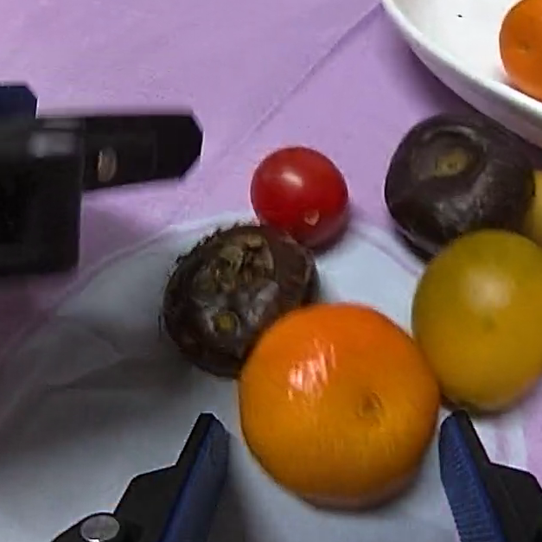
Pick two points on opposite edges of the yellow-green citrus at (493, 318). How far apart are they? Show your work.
Real size: about 3.8 cm
Endpoints: (454, 240), (529, 391)
Size in the image = sqrt((529 - 454)^2 + (391 - 240)^2) = 169 px
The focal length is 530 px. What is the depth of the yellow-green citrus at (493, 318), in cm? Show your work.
Distance = focal length * real size / size in the image = 530 * 3.8 / 169 = 11.9 cm
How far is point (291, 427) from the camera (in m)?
0.10
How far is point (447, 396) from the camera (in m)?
0.12
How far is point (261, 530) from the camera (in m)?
0.11
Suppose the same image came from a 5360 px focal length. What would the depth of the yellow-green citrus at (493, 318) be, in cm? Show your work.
Distance = focal length * real size / size in the image = 5360 * 3.8 / 169 = 120.5 cm
